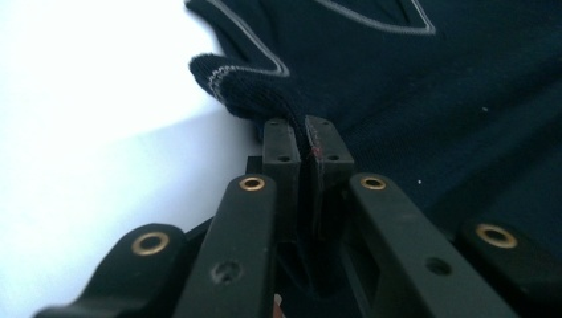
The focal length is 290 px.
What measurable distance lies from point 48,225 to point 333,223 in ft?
0.434

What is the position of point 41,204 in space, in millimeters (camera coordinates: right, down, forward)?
(-116, 22, 138)

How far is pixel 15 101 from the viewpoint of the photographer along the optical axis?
16.9cm

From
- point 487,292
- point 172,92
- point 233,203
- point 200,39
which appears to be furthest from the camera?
point 200,39

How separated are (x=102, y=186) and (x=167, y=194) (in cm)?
3.3

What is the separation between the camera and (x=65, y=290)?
12.0 cm

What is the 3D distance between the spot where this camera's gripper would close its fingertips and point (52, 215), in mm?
121

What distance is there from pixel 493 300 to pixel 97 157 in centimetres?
17.7

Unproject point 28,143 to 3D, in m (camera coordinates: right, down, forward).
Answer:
(-0.137, -0.008, 0.155)

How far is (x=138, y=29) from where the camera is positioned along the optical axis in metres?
0.223

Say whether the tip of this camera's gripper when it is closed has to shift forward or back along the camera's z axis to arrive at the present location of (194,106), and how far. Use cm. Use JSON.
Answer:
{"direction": "forward", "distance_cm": 8.1}

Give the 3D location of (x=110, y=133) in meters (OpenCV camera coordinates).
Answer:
(-0.100, -0.015, 0.167)

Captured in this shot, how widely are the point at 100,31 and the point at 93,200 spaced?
0.143 meters

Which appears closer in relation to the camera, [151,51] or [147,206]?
[147,206]

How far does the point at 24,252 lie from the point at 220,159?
0.320 feet

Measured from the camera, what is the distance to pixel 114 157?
0.521 ft

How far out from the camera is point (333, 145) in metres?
0.096

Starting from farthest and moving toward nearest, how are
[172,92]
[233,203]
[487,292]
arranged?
1. [172,92]
2. [233,203]
3. [487,292]

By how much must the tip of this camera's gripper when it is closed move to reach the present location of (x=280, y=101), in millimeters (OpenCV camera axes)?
(-5, -20, 15)

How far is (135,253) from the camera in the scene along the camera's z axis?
0.192ft

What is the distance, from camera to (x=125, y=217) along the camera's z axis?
14.1 cm

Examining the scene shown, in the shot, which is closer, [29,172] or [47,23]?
[29,172]

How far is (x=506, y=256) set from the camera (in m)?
0.057

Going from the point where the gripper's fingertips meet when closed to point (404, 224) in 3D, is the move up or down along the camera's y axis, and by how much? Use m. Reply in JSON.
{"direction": "down", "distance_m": 0.019}

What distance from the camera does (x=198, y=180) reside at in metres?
0.159

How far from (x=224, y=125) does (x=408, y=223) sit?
5.53 inches

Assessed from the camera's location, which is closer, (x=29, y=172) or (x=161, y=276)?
(x=161, y=276)
